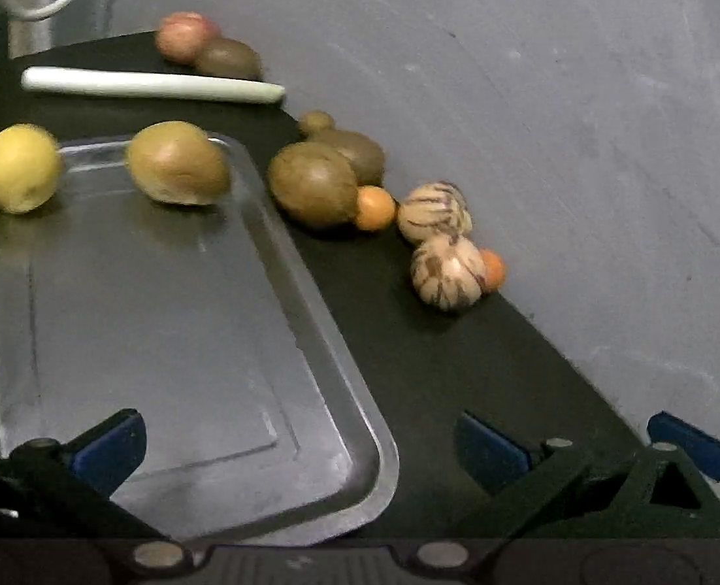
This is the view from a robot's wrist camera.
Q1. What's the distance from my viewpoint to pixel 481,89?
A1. roughly 31.9 cm

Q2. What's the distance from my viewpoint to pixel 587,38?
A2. roughly 25.2 cm

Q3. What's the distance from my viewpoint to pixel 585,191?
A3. roughly 30.0 cm

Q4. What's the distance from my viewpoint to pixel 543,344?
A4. roughly 35.5 cm

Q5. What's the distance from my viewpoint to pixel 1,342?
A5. roughly 21.3 cm

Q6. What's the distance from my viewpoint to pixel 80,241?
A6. roughly 27.4 cm

